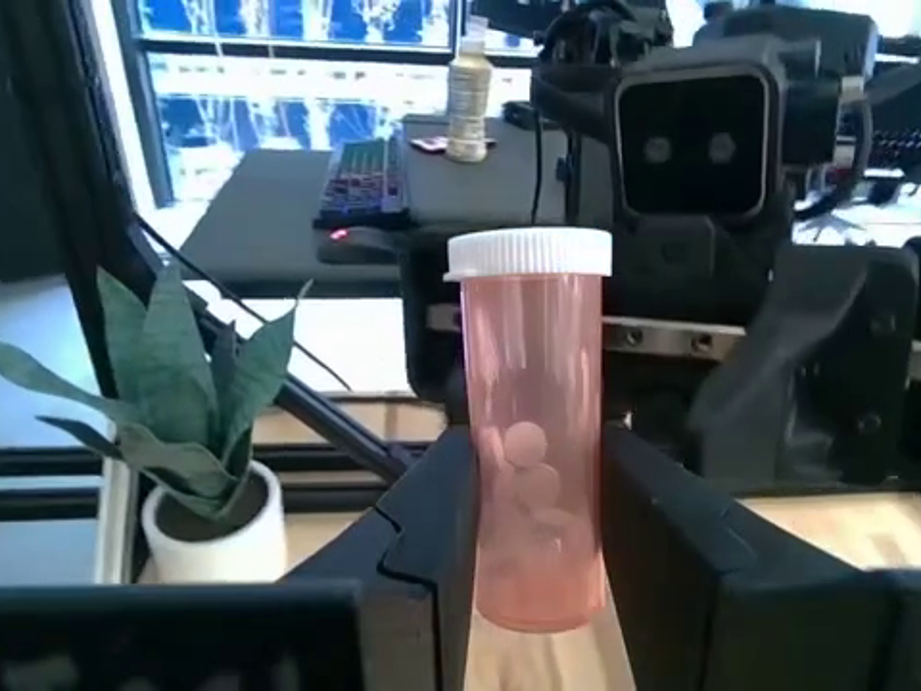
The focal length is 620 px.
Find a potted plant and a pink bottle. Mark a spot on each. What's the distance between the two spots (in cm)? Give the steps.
Potted plant: at (192, 400), depth ≈ 39.6 cm
Pink bottle: at (530, 271), depth ≈ 9.3 cm
Difference in the image plane ≈ 19.7 cm
Depth difference = 39.6 - 9.3 = 30.3 cm
Distance = sqrt(difference in the image plane^2 + depth difference^2) = sqrt(19.7^2 + 30.3^2) = 36.1 cm
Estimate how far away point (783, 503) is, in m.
0.603
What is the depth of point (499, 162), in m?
1.069
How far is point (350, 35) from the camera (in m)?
3.313
